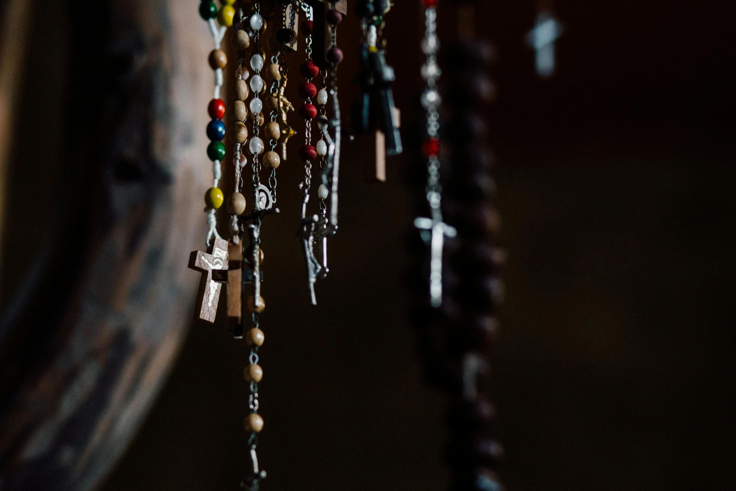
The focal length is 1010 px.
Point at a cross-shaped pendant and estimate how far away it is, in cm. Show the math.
Pixel: (435, 253)
Opposite edges: (434, 220), (436, 306)
Size in pixels = √((436 − 434)² + (306 − 220)²) = 86 px
Real size ≈ 4.2 cm
Depth = focal length × real size / size in pixels = 1010 × 4.2 / 86 = 49.3 cm
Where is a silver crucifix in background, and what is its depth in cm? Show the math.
Pixel: (545, 41)
Opposite edges: (543, 77), (545, 7)
Size in pixels = √((545 − 543)² + (77 − 7)²) = 70 px
Real size ≈ 3.6 cm
Depth = focal length × real size / size in pixels = 1010 × 3.6 / 70 = 51.9 cm
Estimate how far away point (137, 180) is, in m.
0.704
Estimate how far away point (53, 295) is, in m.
0.722
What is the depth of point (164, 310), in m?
0.734
